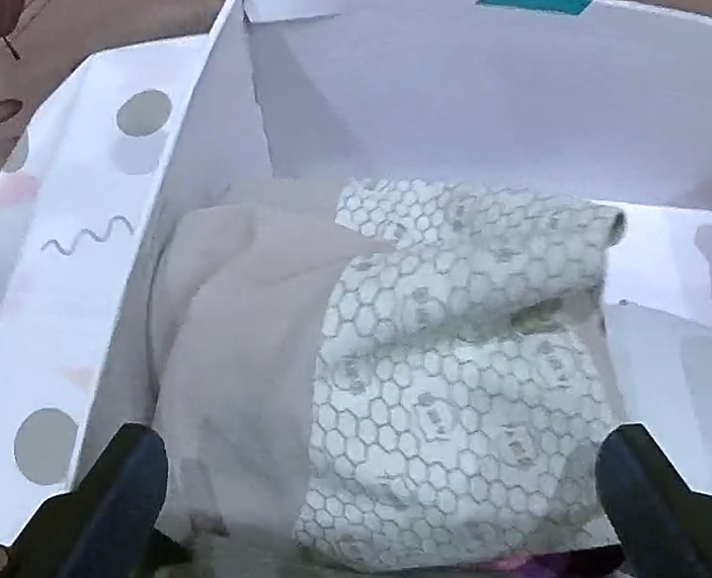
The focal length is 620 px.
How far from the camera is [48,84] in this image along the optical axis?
1.281ft

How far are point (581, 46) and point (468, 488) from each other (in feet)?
0.561

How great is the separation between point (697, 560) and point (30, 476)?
9.28 inches

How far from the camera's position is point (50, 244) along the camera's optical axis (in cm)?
27.4

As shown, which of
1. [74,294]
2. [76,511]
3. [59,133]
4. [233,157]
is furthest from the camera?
[59,133]

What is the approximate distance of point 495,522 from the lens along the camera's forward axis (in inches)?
4.61

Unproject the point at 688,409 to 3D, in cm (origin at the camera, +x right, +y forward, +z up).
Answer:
(9.1, 15.3, -3.4)

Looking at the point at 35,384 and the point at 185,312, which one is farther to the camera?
the point at 35,384

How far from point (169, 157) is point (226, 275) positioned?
1.61 inches

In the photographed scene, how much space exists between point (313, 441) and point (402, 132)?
0.172 metres

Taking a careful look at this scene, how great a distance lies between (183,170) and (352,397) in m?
0.086

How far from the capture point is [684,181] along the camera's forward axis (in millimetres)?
265

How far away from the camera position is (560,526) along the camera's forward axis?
0.117 metres

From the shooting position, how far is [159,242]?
0.507 ft

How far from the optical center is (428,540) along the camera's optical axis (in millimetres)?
120

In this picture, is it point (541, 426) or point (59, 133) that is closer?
point (541, 426)

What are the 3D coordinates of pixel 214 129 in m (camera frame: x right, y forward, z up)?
(-0.046, 0.192, 0.051)

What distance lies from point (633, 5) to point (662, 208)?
0.402ft

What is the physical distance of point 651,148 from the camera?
0.250 metres

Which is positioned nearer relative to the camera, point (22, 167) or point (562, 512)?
point (562, 512)

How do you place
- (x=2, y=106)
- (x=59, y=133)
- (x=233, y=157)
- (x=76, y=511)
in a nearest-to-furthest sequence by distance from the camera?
1. (x=76, y=511)
2. (x=233, y=157)
3. (x=59, y=133)
4. (x=2, y=106)

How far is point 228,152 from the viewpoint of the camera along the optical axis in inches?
8.29

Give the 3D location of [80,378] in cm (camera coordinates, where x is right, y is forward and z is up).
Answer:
(-11.6, 24.3, -3.8)
